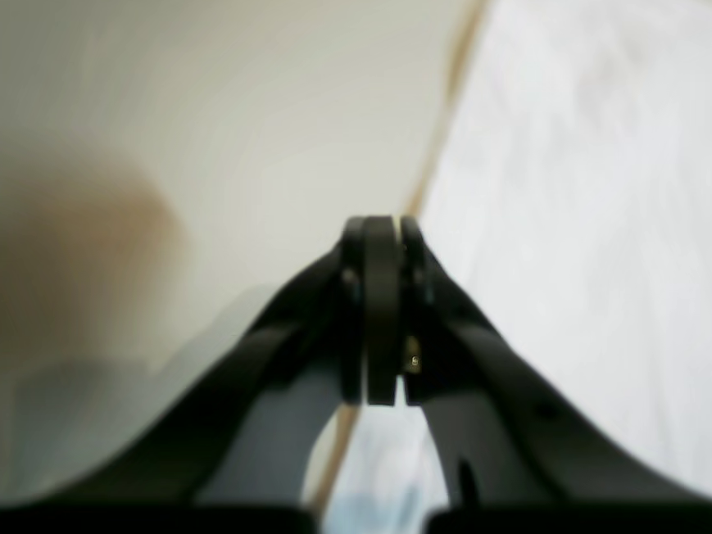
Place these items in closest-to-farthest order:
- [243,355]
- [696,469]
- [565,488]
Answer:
[565,488], [243,355], [696,469]

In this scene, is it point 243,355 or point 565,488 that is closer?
point 565,488

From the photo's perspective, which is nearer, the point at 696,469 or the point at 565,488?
the point at 565,488

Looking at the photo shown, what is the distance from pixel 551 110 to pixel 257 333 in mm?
181

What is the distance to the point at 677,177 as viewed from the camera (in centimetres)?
19.6

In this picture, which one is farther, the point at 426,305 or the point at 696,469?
the point at 696,469

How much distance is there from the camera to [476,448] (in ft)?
0.235

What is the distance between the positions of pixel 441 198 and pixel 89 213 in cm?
15.4

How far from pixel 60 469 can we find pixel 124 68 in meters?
0.176

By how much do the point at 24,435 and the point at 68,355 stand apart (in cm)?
3.6

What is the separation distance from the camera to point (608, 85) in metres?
0.202

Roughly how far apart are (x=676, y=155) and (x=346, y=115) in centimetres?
15.3

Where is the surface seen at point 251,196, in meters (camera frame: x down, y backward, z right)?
(-0.031, -0.200, -0.046)

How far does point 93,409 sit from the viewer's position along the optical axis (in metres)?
0.190

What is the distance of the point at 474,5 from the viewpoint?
0.685 ft

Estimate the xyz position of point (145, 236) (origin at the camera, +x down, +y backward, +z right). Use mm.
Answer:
(-13, -200, -92)

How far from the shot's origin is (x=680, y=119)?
20.0 centimetres

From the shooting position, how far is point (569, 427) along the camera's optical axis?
59 mm

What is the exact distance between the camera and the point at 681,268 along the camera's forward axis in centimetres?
19.1

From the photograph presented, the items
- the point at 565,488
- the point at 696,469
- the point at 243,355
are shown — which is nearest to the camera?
the point at 565,488

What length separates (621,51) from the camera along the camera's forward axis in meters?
0.204

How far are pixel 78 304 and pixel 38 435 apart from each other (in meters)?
0.056

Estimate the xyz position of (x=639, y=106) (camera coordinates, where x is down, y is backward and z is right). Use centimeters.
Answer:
(-7.5, -20.0, 13.2)
